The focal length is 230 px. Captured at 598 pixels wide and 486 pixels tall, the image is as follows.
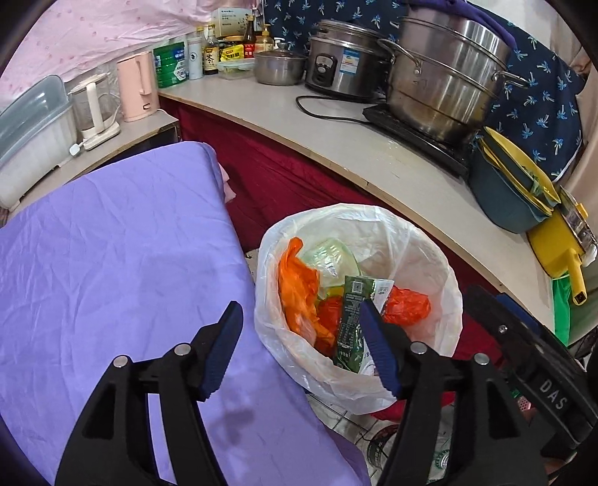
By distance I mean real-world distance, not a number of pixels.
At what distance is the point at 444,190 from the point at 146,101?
2.948ft

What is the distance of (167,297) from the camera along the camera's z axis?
0.227 metres

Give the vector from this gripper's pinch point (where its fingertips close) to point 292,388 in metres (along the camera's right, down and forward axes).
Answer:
(-0.007, 0.109, 0.065)

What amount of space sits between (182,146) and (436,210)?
505mm

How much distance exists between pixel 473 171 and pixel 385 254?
0.296 metres

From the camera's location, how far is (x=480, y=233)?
1.032ft

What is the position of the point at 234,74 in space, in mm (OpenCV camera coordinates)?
(-240, -623, 660)

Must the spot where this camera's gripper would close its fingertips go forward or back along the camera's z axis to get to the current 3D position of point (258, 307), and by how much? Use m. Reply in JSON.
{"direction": "forward", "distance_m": 0.082}

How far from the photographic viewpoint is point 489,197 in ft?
1.089

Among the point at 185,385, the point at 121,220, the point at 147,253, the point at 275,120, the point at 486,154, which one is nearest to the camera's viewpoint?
the point at 185,385

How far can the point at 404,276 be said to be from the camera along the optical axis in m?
0.342

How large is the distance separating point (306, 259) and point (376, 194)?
15.1 centimetres

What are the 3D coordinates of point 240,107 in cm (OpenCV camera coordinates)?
(-14.8, -33.7, 48.9)

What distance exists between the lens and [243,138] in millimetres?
567

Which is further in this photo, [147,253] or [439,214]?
[439,214]

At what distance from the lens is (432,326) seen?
253mm

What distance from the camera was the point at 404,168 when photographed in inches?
15.35

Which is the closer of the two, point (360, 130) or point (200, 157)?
point (200, 157)

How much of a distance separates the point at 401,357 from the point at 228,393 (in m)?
0.184

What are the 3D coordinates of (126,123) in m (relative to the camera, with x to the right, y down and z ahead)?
(-0.599, -0.410, 0.543)

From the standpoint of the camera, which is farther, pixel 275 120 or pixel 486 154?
pixel 275 120

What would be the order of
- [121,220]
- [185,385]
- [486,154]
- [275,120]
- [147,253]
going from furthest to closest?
[275,120]
[486,154]
[121,220]
[147,253]
[185,385]

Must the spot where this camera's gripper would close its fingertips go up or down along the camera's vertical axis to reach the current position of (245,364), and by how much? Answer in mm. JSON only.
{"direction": "down", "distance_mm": 87}

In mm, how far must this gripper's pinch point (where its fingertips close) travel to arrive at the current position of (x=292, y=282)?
85

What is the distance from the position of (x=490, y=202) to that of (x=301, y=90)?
0.628 m

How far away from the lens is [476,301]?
0.108 meters

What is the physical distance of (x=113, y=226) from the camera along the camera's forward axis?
0.877ft
